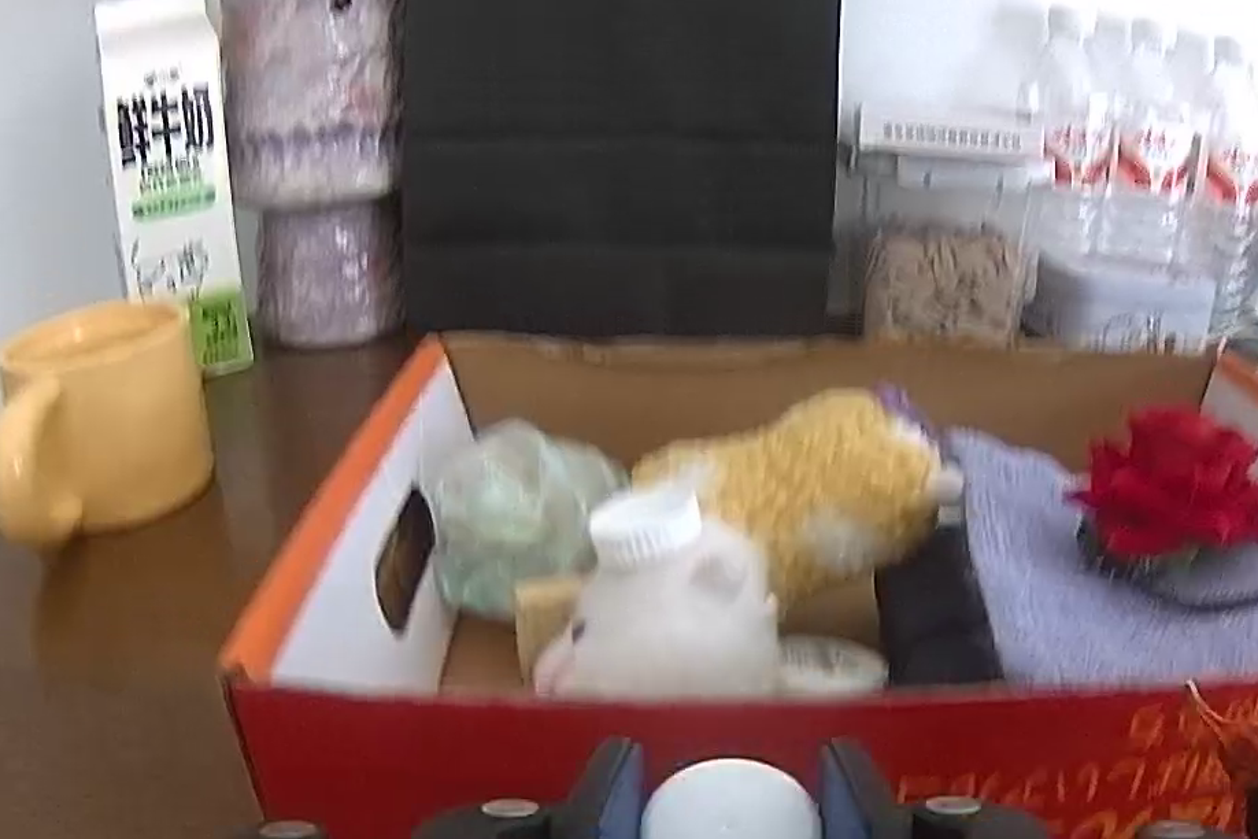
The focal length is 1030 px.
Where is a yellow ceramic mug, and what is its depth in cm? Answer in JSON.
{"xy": [96, 442], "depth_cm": 36.3}
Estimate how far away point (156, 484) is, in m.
0.390
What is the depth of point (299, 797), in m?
0.189
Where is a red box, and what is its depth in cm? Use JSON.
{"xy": [370, 725], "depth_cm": 18.0}
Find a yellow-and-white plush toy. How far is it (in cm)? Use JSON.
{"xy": [843, 484], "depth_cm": 28.7}
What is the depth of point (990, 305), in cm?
58.9
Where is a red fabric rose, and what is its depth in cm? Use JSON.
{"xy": [1169, 491], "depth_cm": 24.8}
